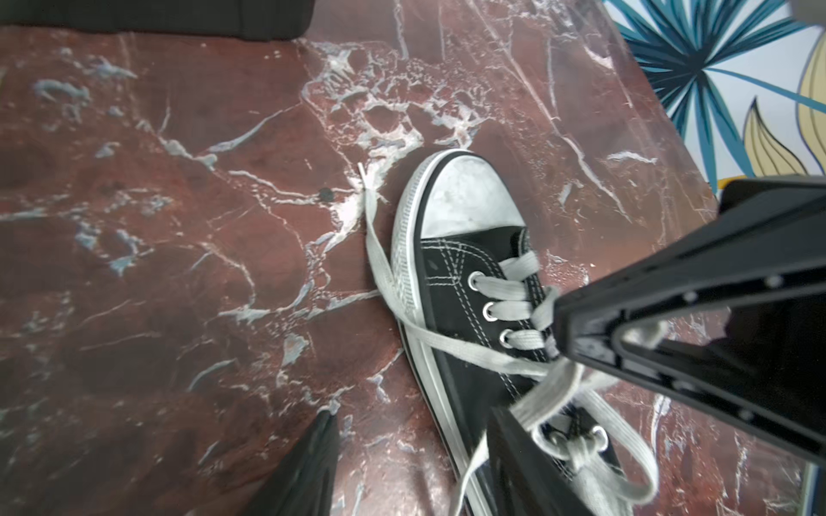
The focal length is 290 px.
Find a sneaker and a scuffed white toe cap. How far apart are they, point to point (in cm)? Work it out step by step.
Sneaker: at (469, 302), depth ≈ 15.2 cm
Scuffed white toe cap: at (471, 205), depth ≈ 15.8 cm
Difference in the image plane ≈ 4.9 cm
Depth difference = 15.8 − 15.2 = 0.6 cm
Distance = √(difference in the image plane² + depth difference²) = √(4.9² + 0.6²) = 4.9 cm
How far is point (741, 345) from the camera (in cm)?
9.4
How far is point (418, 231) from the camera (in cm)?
15.2
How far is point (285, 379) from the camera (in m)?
0.131
